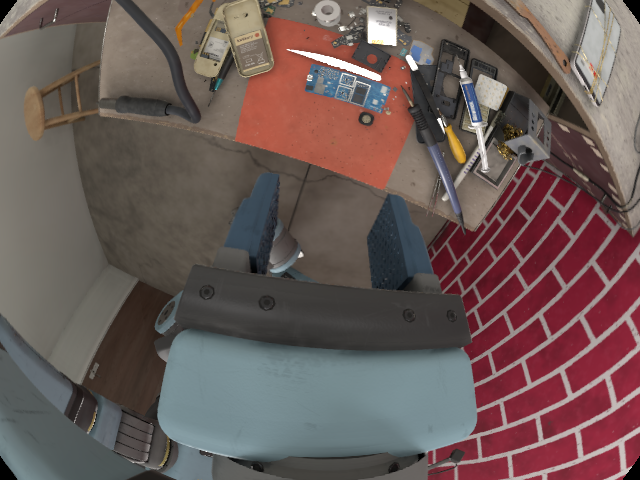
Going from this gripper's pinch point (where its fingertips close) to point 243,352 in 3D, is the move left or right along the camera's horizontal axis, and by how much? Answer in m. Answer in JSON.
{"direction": "left", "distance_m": 0.024}

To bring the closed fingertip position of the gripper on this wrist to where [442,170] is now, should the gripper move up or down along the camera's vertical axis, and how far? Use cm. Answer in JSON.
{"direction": "up", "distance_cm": 7.8}

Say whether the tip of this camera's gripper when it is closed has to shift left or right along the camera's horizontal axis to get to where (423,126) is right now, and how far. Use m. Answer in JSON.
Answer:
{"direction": "right", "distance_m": 0.124}

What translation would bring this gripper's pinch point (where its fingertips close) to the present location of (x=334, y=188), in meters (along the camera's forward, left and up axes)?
(0.925, -0.062, 0.220)

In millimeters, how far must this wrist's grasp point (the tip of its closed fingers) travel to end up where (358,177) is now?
211

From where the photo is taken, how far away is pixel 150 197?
1159 mm

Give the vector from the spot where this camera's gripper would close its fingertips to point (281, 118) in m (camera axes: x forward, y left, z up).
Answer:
(0.146, 0.056, 0.143)

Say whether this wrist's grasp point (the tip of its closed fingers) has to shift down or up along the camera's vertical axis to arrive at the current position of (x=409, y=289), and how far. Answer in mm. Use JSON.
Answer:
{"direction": "down", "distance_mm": 37}

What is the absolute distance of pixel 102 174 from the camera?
1.056 meters

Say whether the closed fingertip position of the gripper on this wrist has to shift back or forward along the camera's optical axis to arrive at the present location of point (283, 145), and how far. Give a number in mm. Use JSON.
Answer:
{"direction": "forward", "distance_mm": 170}

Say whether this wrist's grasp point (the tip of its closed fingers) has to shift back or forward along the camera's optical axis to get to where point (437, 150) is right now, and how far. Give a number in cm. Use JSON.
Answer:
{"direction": "forward", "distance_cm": 13.2}

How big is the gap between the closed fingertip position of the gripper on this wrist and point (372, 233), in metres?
0.030

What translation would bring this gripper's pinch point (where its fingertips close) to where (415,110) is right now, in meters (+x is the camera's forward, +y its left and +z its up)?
(0.104, -0.110, 0.138)

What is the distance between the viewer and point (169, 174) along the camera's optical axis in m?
1.056

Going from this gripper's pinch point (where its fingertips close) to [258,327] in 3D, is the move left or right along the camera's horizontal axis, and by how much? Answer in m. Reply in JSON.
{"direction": "left", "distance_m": 0.021}

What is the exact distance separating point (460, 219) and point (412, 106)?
193mm

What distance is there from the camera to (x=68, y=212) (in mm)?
1026

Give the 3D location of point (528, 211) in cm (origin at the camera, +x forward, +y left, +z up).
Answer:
(58.9, -74.2, 10.1)
